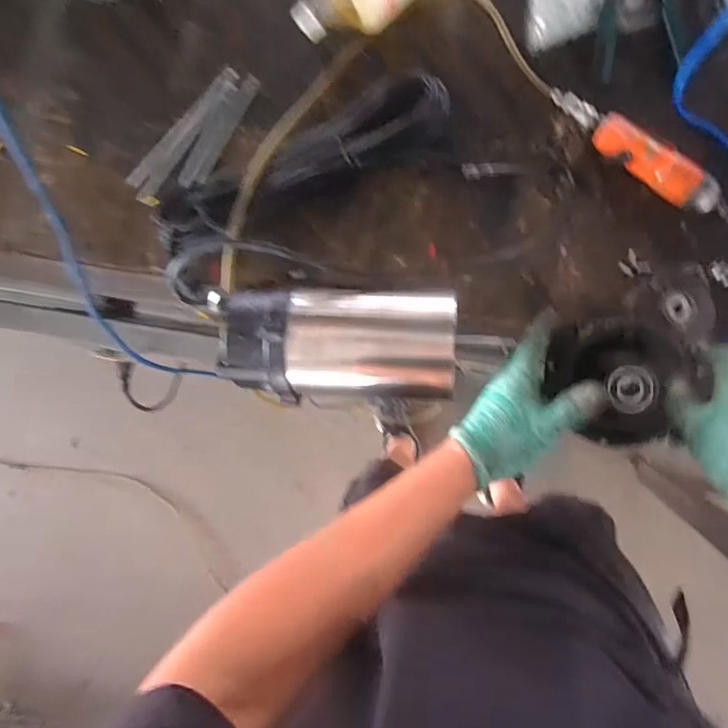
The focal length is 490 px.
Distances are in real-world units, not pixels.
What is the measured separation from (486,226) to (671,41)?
0.287m

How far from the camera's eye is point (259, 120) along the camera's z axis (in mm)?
610

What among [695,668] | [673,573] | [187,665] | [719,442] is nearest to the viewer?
[187,665]

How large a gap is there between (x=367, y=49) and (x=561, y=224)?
12.66 inches

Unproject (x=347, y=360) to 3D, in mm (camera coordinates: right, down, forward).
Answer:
(-12, -5, 479)

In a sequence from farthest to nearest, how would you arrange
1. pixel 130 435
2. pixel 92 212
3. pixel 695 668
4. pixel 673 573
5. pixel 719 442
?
pixel 130 435
pixel 673 573
pixel 695 668
pixel 92 212
pixel 719 442

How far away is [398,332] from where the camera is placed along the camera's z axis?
1.524 feet

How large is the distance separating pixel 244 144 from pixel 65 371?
1298mm

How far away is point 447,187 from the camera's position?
1.837 ft

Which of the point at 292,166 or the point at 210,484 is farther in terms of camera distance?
the point at 210,484

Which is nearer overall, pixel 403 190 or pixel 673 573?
pixel 403 190

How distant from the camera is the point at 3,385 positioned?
1581mm

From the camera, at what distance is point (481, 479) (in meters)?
0.403

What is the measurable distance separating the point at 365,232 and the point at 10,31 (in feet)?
1.895

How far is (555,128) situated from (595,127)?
4.8 centimetres

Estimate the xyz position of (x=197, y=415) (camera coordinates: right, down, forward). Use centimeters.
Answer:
(-57.7, 17.6, 183.3)

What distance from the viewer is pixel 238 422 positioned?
183.4cm

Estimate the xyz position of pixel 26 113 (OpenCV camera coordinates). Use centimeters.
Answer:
(-44.8, -34.1, 69.3)

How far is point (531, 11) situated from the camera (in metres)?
0.517

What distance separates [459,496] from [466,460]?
0.095 feet

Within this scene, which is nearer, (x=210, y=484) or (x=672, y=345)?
(x=672, y=345)

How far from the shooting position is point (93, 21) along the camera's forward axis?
24.44 inches

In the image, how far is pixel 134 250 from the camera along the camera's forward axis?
66.0cm
